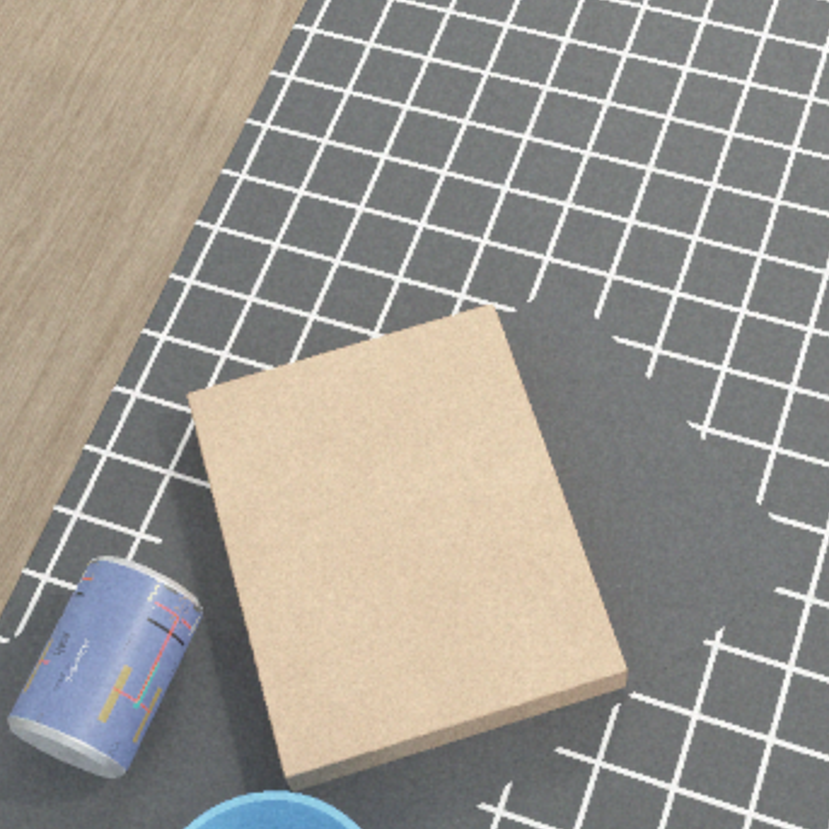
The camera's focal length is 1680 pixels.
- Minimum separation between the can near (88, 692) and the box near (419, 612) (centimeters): 2.3
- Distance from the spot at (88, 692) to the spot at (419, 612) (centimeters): 19.5
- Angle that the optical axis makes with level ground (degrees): 63
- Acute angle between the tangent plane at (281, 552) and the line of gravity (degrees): 90
